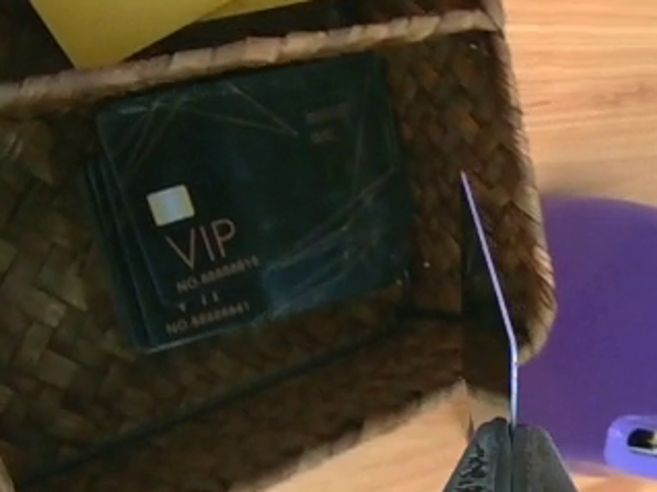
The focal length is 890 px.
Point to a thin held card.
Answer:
(493,289)

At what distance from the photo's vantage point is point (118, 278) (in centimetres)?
25.7

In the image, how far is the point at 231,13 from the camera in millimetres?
263

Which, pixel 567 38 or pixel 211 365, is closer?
pixel 211 365

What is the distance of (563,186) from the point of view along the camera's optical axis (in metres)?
0.364

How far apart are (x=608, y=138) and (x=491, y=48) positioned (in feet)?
0.490

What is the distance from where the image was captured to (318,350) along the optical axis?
302mm

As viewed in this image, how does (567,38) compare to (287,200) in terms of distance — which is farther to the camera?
(567,38)

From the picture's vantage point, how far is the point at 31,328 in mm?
262

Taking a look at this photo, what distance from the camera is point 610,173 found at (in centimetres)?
37.6

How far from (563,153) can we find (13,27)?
0.205 metres

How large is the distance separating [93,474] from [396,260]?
11.0cm

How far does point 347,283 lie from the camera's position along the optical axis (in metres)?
0.285

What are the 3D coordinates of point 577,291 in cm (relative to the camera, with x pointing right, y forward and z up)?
(8.9, 31.0, -1.6)

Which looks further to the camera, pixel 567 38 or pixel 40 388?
pixel 567 38

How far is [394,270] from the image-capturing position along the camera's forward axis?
0.965 feet

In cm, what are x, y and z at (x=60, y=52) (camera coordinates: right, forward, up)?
(-6.9, 26.6, 5.1)

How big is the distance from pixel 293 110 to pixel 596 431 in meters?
0.143
